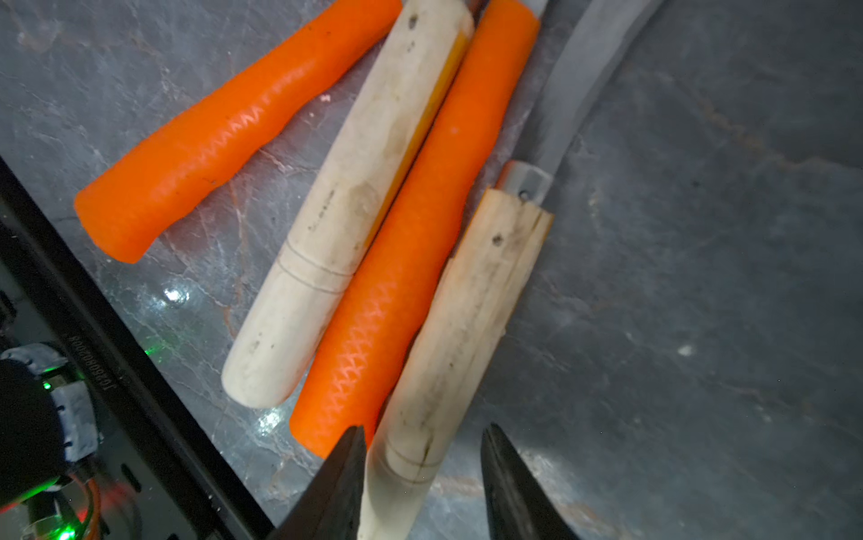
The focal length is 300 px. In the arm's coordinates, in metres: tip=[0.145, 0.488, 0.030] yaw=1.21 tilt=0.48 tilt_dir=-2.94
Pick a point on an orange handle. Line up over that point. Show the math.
Orange handle: pixel (397, 262)
Where the gripper would land: (425, 442)
Offset right in the picture ≈ -0.009 m
Offset up in the picture ≈ 0.053 m
Picture right, in the arm's axes = (cos(yaw), sin(yaw)) = (cos(1.21), sin(1.21)) = (0.353, 0.936)
Picture up, in the arm's axes = (-sin(yaw), cos(yaw)) = (-0.936, 0.353)
Move = offset right * picture right + offset up * picture up = -0.009 * (0.353, 0.936) + 0.053 * (-0.936, 0.353) = (-0.053, 0.010) m
New position = tip + move = (0.145, 0.488) + (-0.053, 0.010) = (0.092, 0.498) m
Length of the move = sqrt((-0.053)^2 + 0.010^2) = 0.054 m
Already lined up (within 0.02 m)? 0.054 >= 0.02, so no
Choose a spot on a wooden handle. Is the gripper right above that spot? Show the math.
Wooden handle: pixel (448, 336)
Where the gripper would land: (425, 442)
Offset right in the picture ≈ 0.008 m
Offset up in the picture ≈ 0.034 m
Picture right, in the arm's axes = (cos(yaw), sin(yaw)) = (cos(1.21), sin(1.21)) = (0.353, 0.936)
Picture up, in the arm's axes = (-sin(yaw), cos(yaw)) = (-0.936, 0.353)
Move = offset right * picture right + offset up * picture up = 0.008 * (0.353, 0.936) + 0.034 * (-0.936, 0.353) = (-0.029, 0.019) m
New position = tip + move = (0.145, 0.488) + (-0.029, 0.019) = (0.116, 0.507) m
Length of the move = sqrt((-0.029)^2 + 0.019^2) = 0.035 m
Lined up (within 0.02 m)? 0.035 >= 0.02, so no
